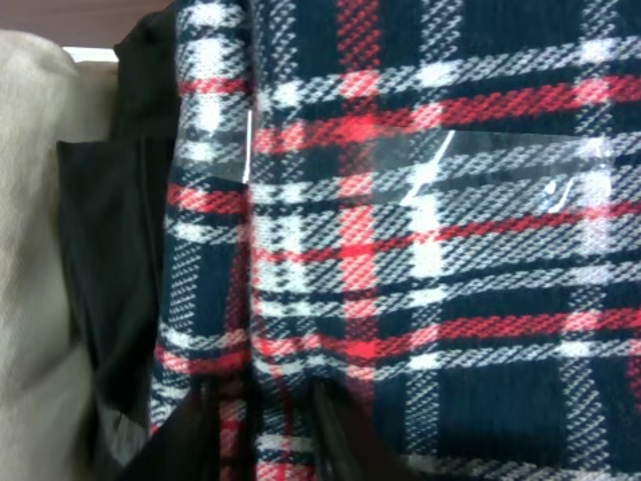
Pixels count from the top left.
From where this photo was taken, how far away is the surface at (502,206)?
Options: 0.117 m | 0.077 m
0.077 m
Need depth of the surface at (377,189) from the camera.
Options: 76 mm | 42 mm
76 mm
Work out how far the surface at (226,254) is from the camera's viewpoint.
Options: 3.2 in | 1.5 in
3.2 in
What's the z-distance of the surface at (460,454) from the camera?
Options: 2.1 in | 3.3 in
3.3 in
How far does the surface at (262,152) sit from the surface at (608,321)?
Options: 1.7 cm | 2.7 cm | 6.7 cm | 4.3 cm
6.7 cm
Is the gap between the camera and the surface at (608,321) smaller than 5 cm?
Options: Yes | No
No
